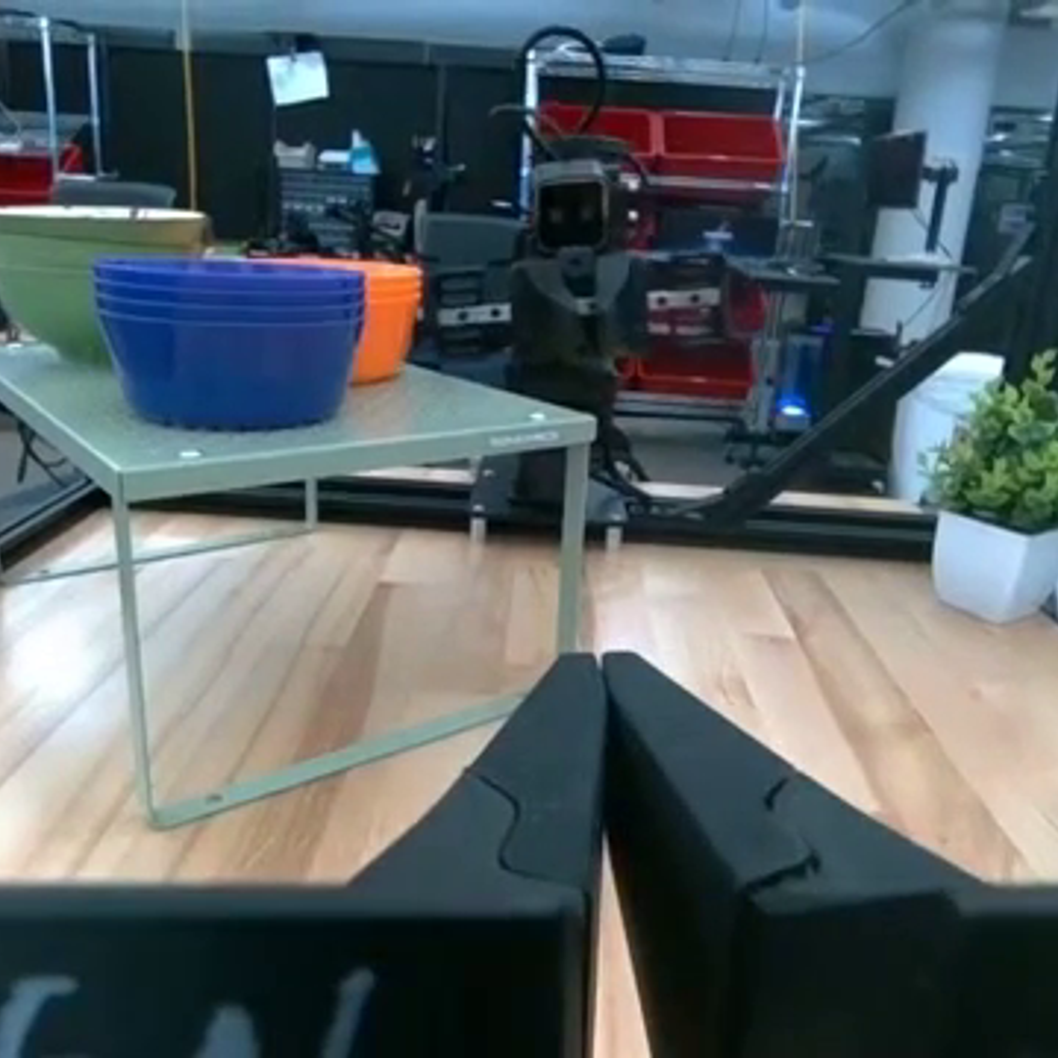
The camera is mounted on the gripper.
* **the blue bowl seen at column 213, row 377 width estimate (cm):** 4.3
* **measured depth of the white pot (cm):** 63.4
* **the potted plant z distance from camera (cm):** 61.0
* **the blue bowl seen at column 213, row 377 tip-to-tip length (cm):** 9.6
